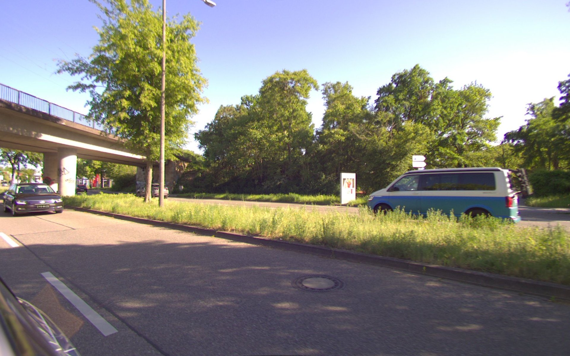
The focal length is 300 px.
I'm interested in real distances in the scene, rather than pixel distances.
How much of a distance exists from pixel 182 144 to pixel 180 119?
1.44m

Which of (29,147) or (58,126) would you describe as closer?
(58,126)

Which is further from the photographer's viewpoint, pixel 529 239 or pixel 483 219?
pixel 483 219

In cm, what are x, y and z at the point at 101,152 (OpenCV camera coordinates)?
(-1726, -230, 2850)

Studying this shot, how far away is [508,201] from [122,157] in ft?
111

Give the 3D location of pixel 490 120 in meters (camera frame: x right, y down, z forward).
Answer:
(25.08, -6.57, 35.36)

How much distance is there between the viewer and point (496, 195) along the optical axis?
8.83m

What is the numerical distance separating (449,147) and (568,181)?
26.3m

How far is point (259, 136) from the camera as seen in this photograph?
36.0m

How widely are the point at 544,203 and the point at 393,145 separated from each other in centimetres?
2010

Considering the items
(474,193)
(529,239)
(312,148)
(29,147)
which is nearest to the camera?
(529,239)

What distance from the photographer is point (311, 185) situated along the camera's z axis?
32.7m

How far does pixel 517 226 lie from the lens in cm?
748

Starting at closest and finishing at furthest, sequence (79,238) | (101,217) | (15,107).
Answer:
(79,238), (101,217), (15,107)

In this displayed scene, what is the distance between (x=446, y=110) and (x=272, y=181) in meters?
21.4

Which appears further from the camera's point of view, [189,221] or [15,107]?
[15,107]

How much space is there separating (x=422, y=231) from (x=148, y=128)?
47.2 feet

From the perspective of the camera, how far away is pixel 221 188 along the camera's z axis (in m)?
42.3

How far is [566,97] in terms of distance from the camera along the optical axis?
28.4 meters

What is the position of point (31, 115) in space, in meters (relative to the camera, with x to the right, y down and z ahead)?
(-15.80, -3.77, 18.78)

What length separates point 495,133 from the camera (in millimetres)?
38833

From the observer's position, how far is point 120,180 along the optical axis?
58779mm

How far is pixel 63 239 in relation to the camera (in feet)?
26.7
